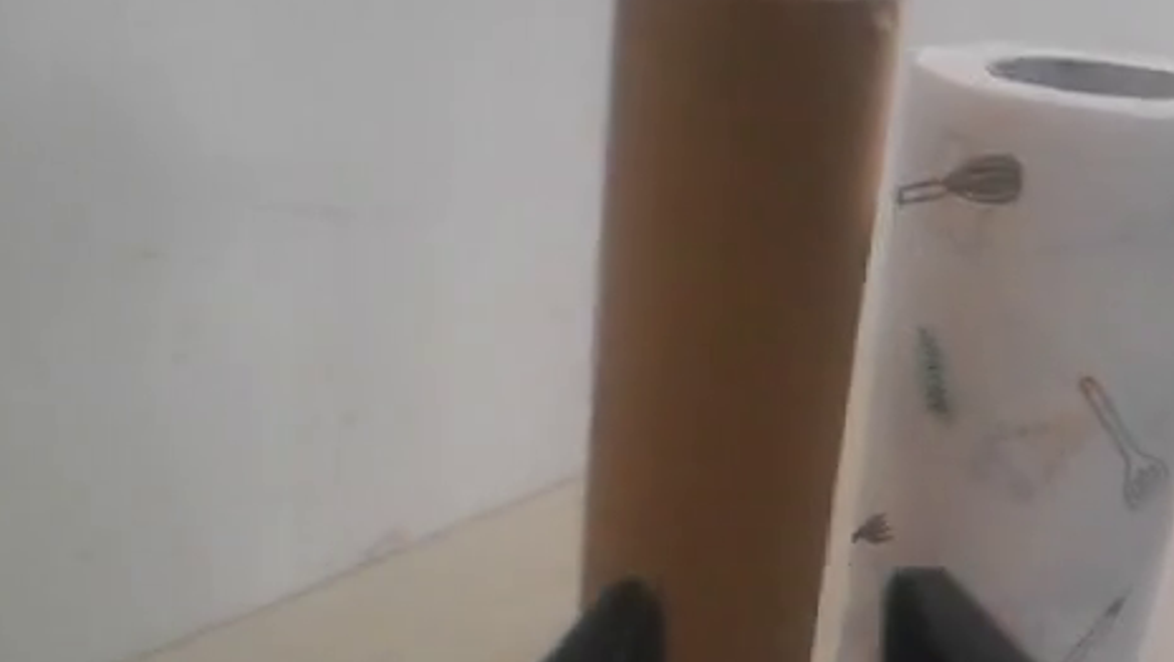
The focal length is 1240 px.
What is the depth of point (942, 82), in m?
0.26
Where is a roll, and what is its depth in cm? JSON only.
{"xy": [1076, 190], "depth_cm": 25.3}
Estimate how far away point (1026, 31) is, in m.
0.77
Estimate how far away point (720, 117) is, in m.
0.19
